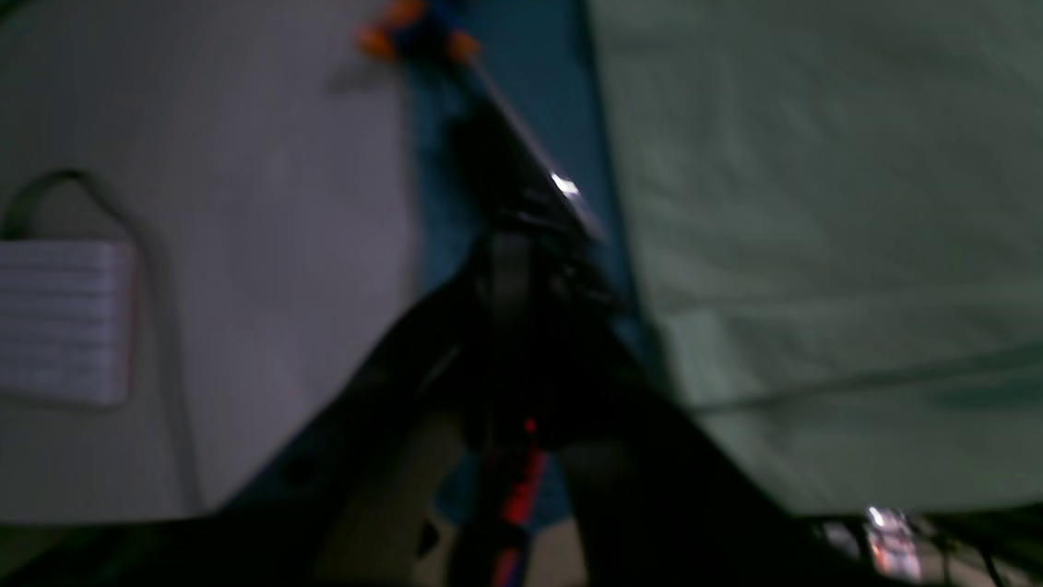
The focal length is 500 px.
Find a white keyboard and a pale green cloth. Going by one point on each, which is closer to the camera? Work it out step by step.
White keyboard: at (19, 302), depth ≈ 38.8 cm
Pale green cloth: at (847, 113), depth ≈ 25.3 cm
Depths: 25.3 < 38.8
Closer to the camera: pale green cloth
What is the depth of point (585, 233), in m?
0.281
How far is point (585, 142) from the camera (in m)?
0.292
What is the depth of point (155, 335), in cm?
37.5
